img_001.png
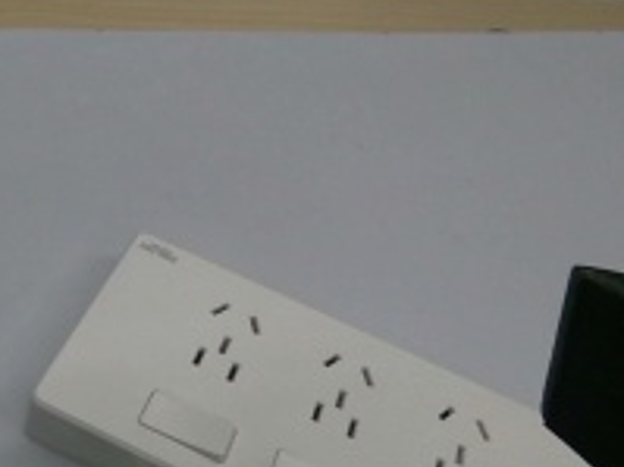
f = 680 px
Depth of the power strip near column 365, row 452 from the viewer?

approximately 22.8 centimeters

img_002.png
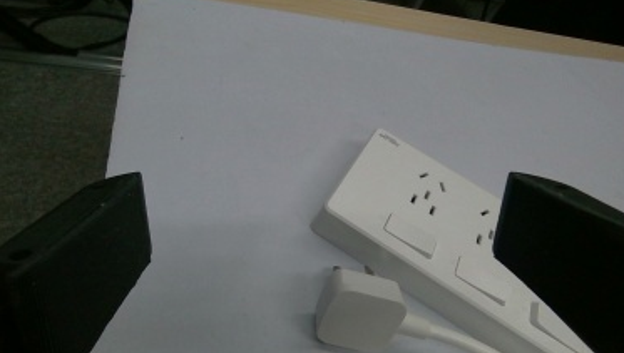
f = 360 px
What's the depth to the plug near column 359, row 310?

approximately 16.5 centimeters

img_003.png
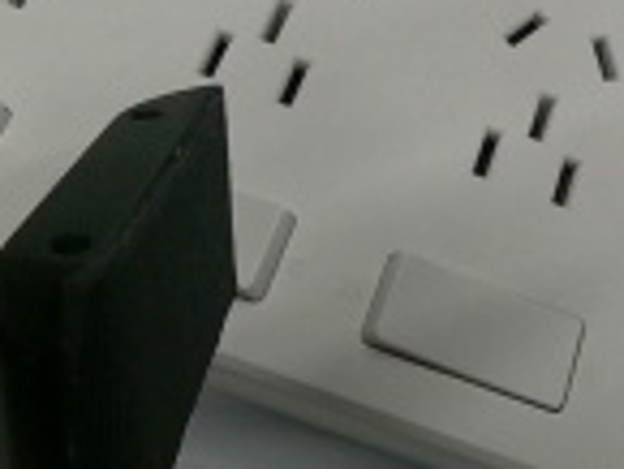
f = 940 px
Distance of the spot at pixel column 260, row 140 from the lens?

approximately 14.1 centimeters

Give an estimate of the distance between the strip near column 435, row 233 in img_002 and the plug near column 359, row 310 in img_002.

approximately 7.4 centimeters

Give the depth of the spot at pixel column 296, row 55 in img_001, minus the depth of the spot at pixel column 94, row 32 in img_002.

-77.6 centimeters

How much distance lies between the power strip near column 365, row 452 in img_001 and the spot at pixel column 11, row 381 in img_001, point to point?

approximately 12.5 centimeters

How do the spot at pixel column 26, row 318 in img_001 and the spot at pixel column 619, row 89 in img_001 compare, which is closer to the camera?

the spot at pixel column 26, row 318 in img_001

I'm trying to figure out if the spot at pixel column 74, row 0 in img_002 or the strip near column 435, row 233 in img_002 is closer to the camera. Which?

the strip near column 435, row 233 in img_002

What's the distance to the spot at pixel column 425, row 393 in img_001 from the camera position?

approximately 25.4 centimeters

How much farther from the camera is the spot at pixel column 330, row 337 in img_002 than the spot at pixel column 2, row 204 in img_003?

3.5 centimeters

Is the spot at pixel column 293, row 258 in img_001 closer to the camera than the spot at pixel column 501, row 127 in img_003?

no

